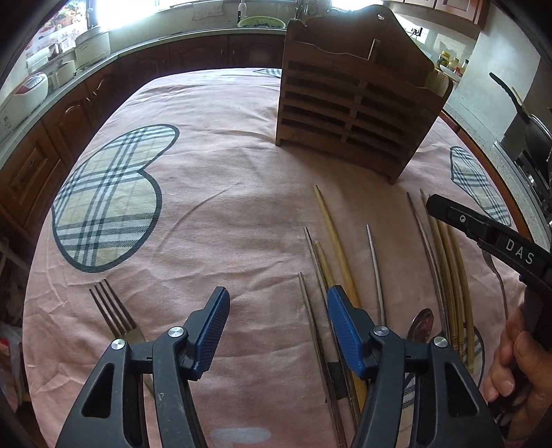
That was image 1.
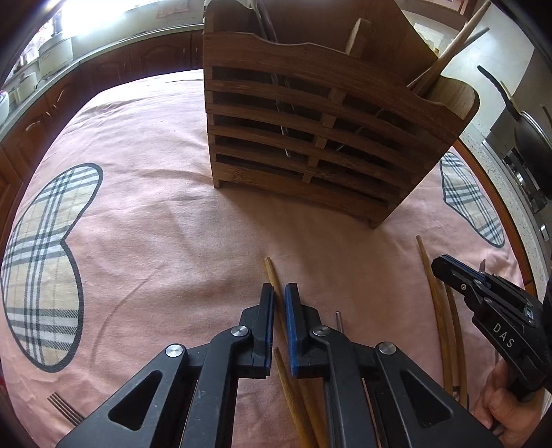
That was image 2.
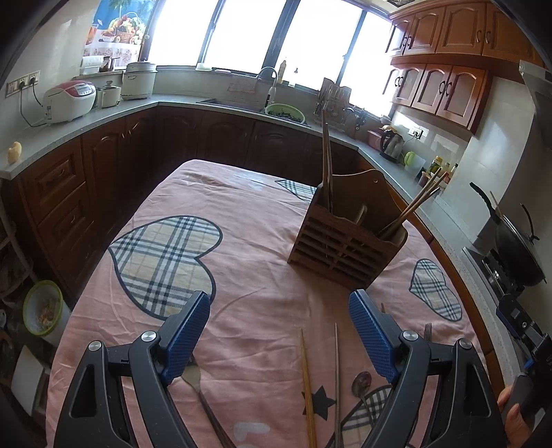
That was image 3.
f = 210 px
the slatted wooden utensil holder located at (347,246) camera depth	12.7 inches
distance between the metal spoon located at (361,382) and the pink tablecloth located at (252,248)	11.0 inches
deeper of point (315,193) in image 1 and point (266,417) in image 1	point (315,193) in image 1
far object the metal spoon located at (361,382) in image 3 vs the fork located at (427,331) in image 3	the fork
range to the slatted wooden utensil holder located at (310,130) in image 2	4.5 inches
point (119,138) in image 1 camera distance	8.7 inches
